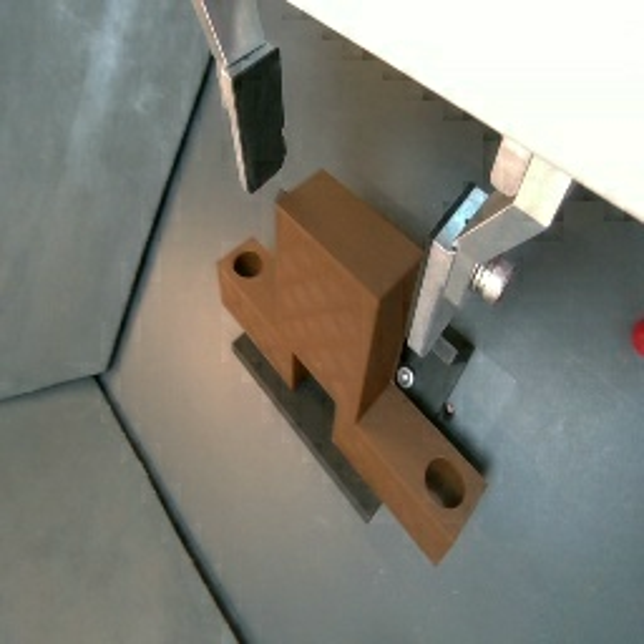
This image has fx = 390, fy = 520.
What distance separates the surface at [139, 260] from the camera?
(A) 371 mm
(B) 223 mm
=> A
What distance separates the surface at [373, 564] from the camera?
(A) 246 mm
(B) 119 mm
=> A
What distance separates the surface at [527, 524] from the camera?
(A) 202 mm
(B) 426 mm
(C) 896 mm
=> A
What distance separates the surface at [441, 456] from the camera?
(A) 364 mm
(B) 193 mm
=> B
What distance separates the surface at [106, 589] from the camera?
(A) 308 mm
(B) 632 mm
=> A
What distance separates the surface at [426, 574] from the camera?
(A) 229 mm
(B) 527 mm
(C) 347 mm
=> A
